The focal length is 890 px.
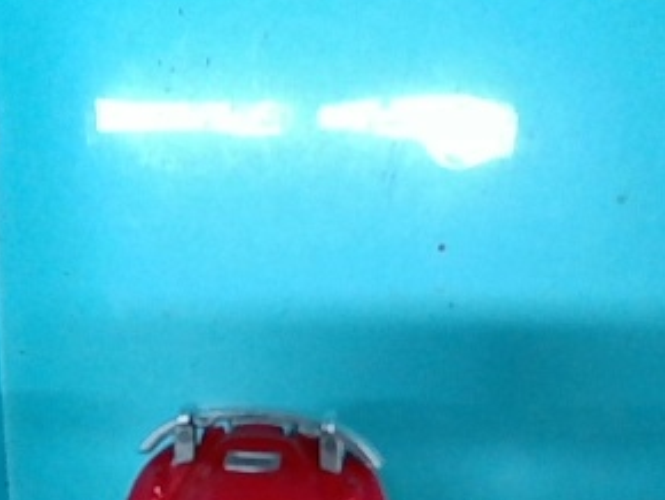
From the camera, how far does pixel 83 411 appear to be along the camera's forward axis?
20.8cm

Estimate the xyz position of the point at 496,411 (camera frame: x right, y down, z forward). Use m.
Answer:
(0.038, 0.037, 0.203)

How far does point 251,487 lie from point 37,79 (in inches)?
4.69

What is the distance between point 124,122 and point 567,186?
101mm

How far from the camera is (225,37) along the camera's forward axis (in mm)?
205

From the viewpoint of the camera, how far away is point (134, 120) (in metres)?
0.207

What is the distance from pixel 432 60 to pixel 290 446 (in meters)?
0.098

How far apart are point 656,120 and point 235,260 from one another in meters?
0.099

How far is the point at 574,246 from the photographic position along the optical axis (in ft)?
0.659

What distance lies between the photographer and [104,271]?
0.680 feet

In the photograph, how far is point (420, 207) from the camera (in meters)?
0.203

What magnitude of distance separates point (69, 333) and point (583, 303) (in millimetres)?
119

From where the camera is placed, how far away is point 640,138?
0.654 ft

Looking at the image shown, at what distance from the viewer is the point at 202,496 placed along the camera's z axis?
0.435ft

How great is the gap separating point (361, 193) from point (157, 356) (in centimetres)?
6.1

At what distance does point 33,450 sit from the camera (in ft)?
0.686

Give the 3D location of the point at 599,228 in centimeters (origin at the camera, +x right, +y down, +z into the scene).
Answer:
(6.0, -0.5, 20.0)

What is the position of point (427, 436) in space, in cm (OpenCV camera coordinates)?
(2.2, 4.4, 20.4)
